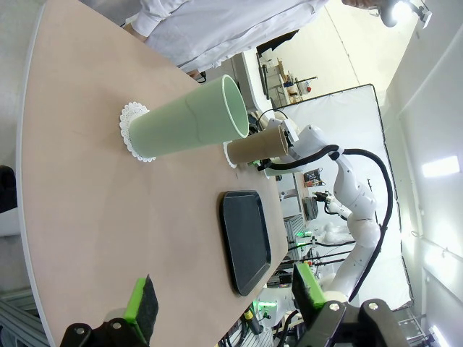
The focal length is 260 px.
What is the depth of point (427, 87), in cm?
215.9
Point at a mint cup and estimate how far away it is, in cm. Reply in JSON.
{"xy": [210, 116], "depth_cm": 30.6}
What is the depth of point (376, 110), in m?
3.25
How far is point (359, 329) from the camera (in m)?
0.08
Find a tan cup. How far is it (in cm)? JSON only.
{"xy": [268, 144], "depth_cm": 70.5}
